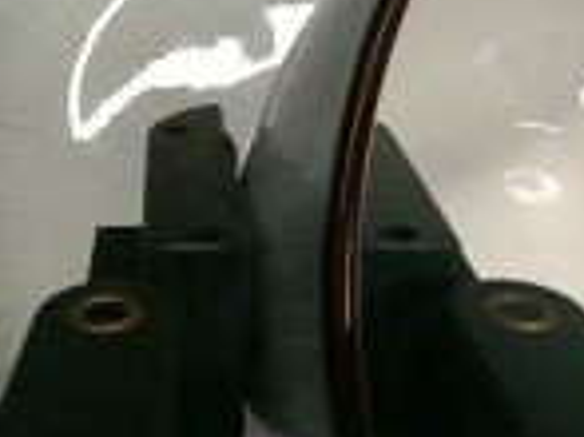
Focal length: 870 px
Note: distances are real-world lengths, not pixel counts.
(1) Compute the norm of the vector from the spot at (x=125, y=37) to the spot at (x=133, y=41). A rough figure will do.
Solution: The distance of the spot at (x=125, y=37) from the spot at (x=133, y=41) is about 2 mm.
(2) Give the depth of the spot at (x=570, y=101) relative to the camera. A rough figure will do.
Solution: The depth at the spot at (x=570, y=101) is 143 mm.
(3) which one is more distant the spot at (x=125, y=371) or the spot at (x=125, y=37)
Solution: Depth comparison of the spot at (x=125, y=371) and the spot at (x=125, y=37): the farther is the spot at (x=125, y=37).
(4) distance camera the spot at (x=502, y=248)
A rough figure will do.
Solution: The spot at (x=502, y=248) has a depth from the camera of 149 mm.
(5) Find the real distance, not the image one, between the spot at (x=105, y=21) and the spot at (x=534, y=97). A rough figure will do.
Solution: Measured point to point, the spot at (x=105, y=21) and the spot at (x=534, y=97) are 105 mm apart.
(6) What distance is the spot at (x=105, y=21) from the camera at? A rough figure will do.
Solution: The range from the camera to the spot at (x=105, y=21) is 201 mm.
